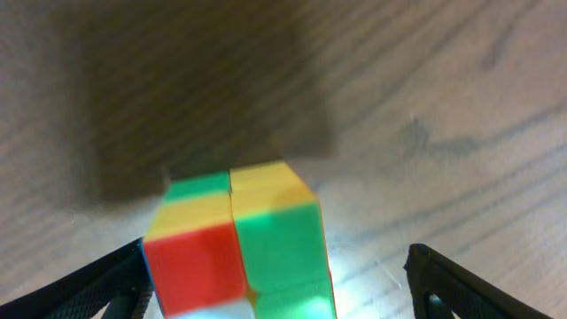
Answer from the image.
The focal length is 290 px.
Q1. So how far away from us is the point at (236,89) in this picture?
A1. 11.9 cm

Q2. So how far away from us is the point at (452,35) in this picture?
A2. 13.2 cm

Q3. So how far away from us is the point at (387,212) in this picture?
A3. 14.5 cm

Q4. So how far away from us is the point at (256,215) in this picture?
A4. 7.9 cm

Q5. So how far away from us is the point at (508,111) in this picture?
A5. 14.7 cm

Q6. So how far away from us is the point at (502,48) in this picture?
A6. 13.9 cm

